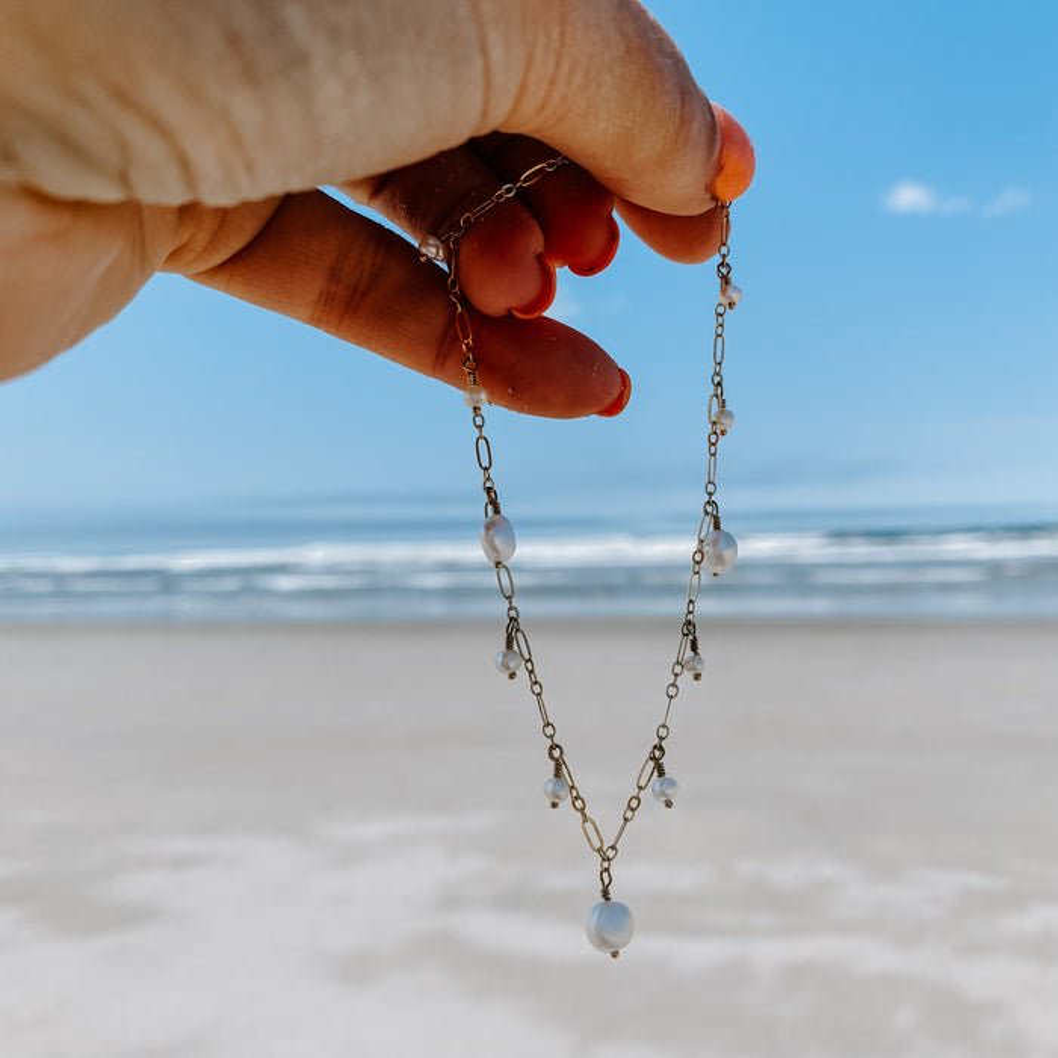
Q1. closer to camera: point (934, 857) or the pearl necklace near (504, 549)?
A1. The pearl necklace near (504, 549).

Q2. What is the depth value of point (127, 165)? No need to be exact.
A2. 17 centimeters.

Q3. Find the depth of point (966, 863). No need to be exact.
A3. 30 centimeters.

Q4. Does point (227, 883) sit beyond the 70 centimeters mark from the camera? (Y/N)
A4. N.

